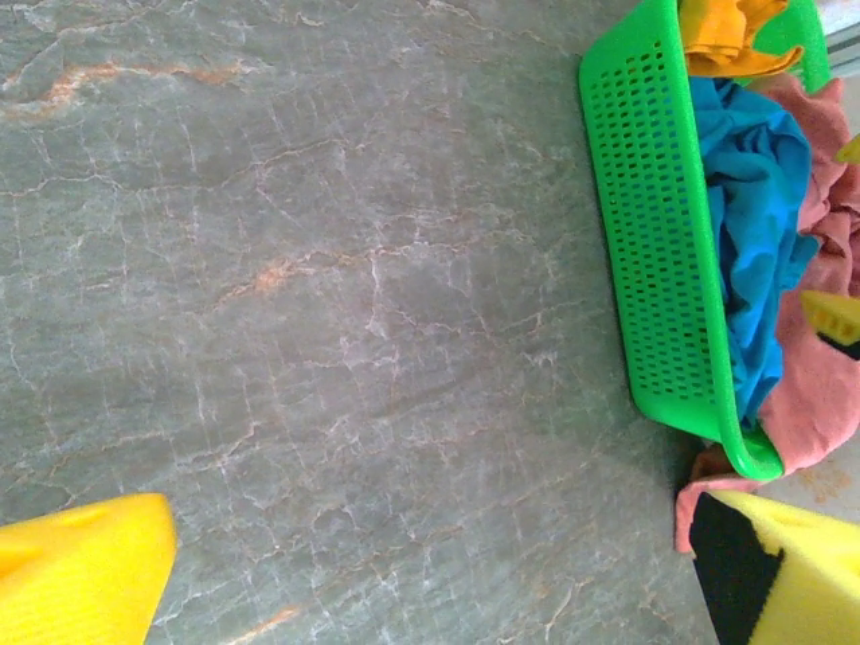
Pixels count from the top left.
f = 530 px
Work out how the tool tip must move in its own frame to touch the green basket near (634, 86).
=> 13.8 cm right, 6.2 cm up, 32.5 cm forward.
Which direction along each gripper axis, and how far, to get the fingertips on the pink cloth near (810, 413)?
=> 29.3 cm right, 16.6 cm down, 26.8 cm forward.
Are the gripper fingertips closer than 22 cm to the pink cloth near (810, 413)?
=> No.
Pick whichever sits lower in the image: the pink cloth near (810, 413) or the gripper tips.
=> The gripper tips.
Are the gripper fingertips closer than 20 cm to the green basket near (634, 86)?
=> No.
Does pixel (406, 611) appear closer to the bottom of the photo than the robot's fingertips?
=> Yes.
